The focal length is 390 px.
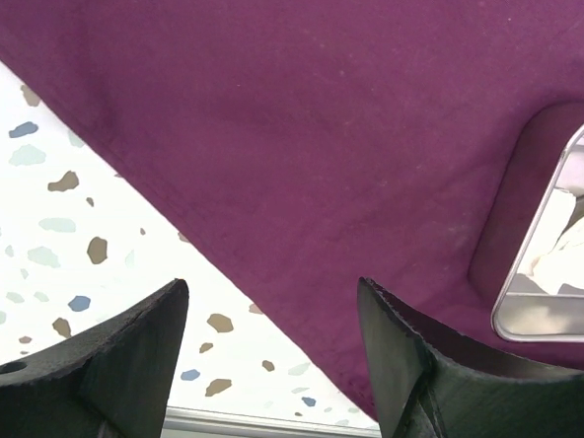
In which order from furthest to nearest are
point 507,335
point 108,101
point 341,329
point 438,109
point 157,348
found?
point 341,329, point 507,335, point 438,109, point 108,101, point 157,348

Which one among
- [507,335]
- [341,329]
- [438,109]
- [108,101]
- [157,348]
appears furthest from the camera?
[341,329]

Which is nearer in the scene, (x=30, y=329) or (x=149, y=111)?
(x=149, y=111)

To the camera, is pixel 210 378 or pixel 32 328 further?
pixel 210 378

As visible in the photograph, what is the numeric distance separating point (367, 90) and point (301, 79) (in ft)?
0.125

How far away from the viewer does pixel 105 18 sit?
0.188 metres

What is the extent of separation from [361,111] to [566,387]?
0.645 ft

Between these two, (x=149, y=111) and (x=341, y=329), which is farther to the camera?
(x=341, y=329)

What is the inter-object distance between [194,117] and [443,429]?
191 mm

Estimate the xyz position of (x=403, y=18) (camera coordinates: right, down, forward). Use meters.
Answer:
(0.059, -0.106, 0.202)

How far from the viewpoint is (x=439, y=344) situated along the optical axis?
0.083m

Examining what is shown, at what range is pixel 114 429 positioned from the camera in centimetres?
8.5

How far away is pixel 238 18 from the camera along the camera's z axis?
0.636 feet

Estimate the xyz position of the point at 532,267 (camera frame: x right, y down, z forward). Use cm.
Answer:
(17.8, 3.6, 28.0)

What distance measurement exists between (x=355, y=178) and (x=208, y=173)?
0.090 meters

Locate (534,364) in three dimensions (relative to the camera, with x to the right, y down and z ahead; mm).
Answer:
(45, 27, 70)

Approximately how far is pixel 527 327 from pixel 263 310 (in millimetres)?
188

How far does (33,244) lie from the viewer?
23.7 centimetres

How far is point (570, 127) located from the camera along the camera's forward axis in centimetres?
20.0

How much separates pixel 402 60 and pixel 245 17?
88 millimetres

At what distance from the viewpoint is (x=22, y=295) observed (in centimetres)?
25.2

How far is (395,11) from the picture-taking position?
20.0cm

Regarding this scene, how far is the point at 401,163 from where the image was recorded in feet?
0.781
